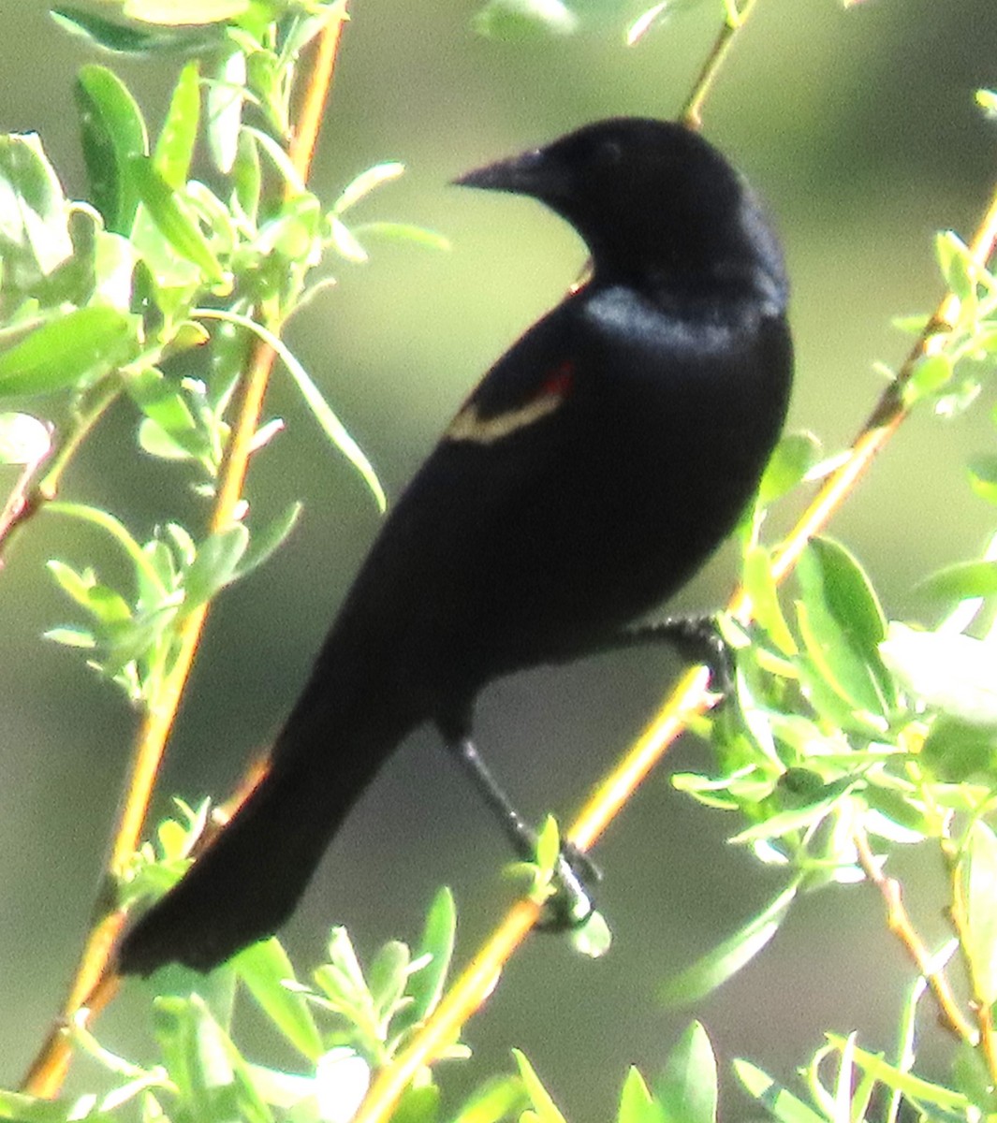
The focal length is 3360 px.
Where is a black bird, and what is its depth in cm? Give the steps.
Location: (530, 502)
Opposite edges: (200, 967), (745, 185)
Size in pixels = √((745 - 200)² + (967 - 185)²) = 953 px
True size ≈ 22.4 cm
Distance from the camera = focal length · true size / size in pixels = 3360 · 22.4 / 953 = 79.0 cm
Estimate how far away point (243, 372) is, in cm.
56.4
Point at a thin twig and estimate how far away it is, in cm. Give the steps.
Location: (187, 642)
Opposite edges: (54, 1090), (344, 13)
Size in pixels = √((344 - 54)² + (1090 - 13)²) = 1115 px
True size ≈ 18.6 cm
Distance from the camera = focal length · true size / size in pixels = 3360 · 18.6 / 1115 = 56.1 cm
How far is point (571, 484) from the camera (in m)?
0.781
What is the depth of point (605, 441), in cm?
77.7
